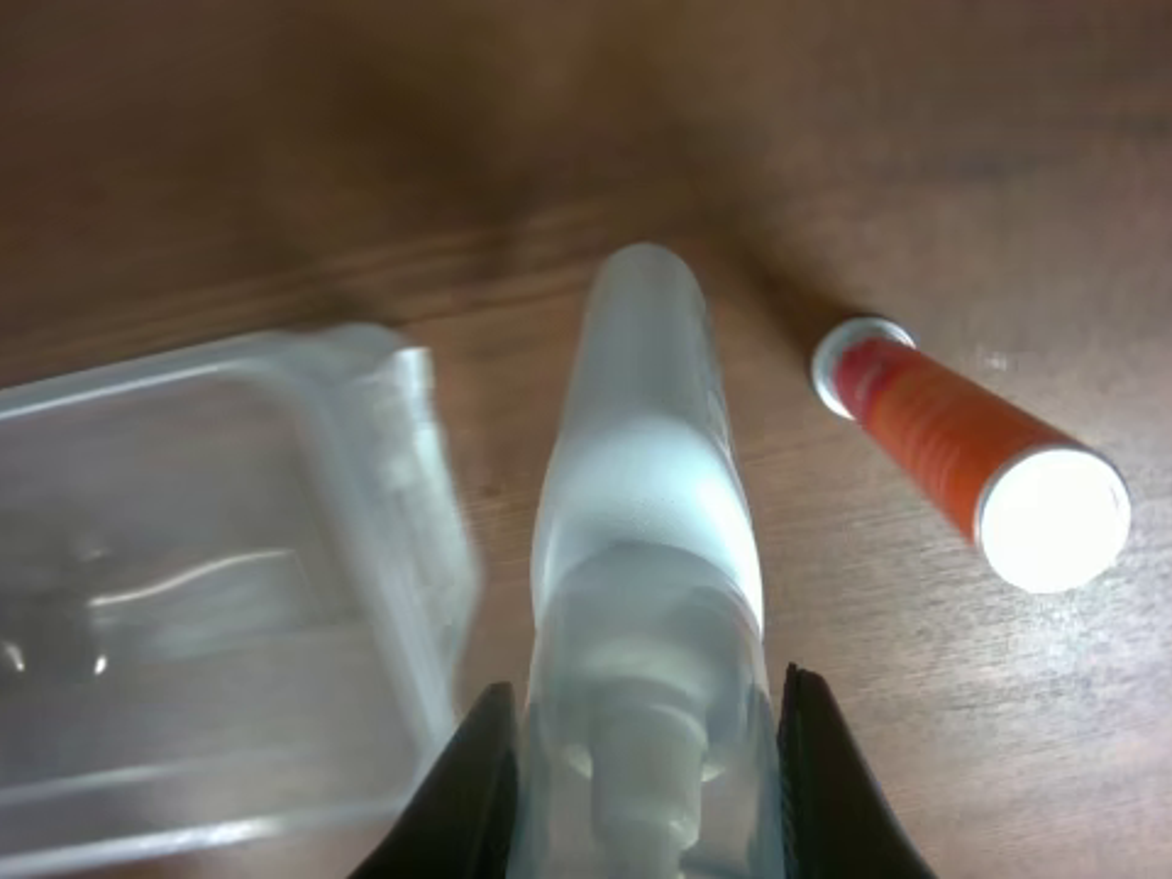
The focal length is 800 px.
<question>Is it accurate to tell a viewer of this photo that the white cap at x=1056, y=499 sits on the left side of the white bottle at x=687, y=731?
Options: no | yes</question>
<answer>no</answer>
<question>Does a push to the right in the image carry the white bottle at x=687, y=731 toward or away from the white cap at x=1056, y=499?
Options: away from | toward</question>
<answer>toward</answer>
